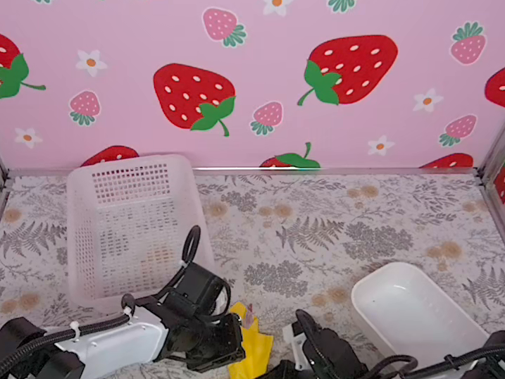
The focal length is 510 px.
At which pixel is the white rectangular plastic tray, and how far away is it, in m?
(393, 305), 1.007 m
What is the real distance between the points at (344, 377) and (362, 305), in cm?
27.0
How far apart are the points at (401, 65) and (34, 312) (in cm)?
89.7
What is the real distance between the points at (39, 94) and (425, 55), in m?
0.81
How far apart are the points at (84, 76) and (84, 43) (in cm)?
7.1
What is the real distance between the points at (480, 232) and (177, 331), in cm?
78.6
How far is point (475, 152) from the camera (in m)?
1.25
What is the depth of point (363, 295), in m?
0.97
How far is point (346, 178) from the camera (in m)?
1.23
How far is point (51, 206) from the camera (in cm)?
117.9
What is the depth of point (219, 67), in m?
1.07
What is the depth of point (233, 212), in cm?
117.1
